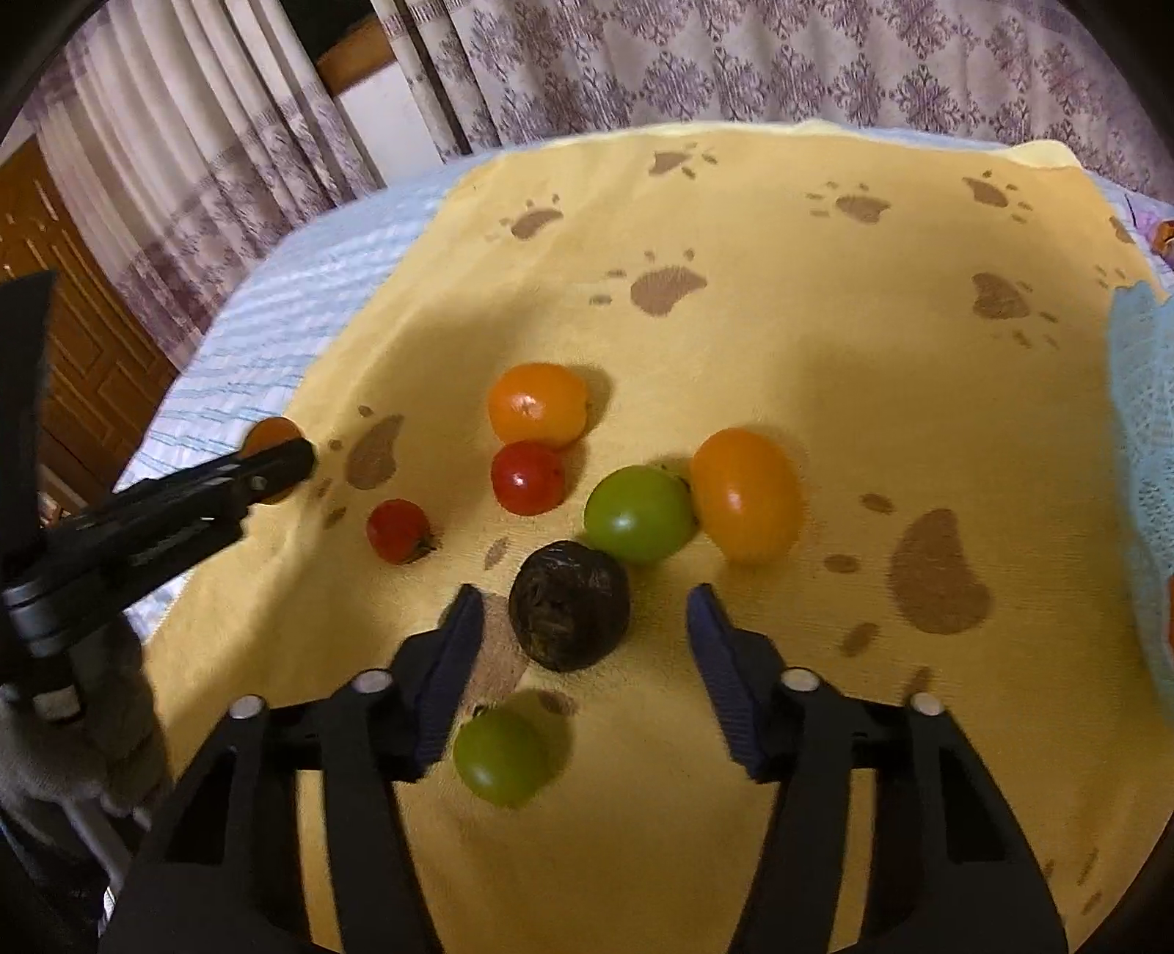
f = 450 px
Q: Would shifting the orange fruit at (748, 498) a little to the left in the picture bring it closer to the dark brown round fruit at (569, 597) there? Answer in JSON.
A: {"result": "yes"}
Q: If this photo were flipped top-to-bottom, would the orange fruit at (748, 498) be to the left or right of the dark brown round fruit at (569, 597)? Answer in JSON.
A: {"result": "right"}
